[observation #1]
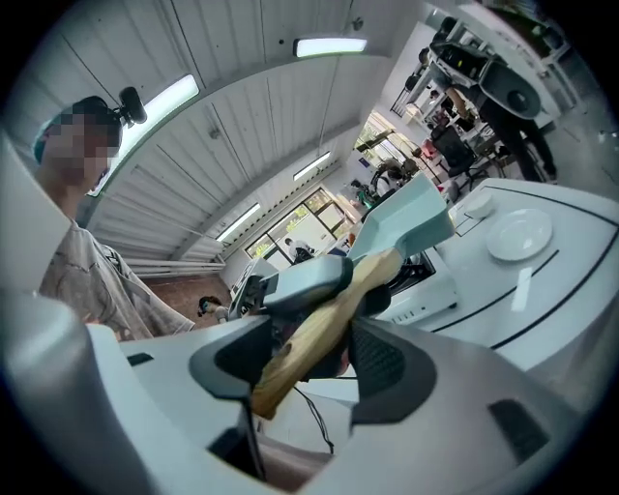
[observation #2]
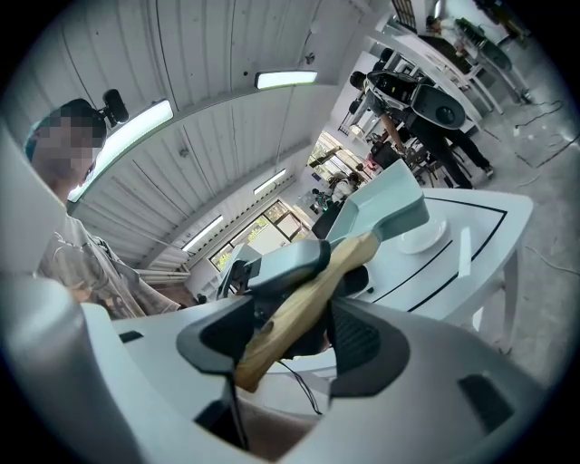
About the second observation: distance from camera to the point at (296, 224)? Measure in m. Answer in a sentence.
Its depth is about 4.38 m.
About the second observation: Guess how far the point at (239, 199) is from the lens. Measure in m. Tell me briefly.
Approximately 3.67 m.
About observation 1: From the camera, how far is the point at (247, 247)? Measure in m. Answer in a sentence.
I'd estimate 4.19 m.
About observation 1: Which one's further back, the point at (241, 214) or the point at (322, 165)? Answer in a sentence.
The point at (322, 165) is deeper.
